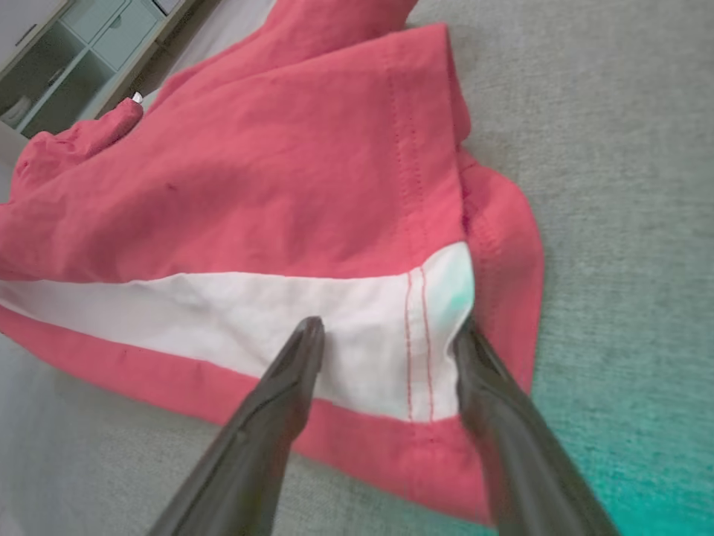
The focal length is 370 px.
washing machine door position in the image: not in the image
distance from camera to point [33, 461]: 0.22 m
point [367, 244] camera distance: 0.12 m
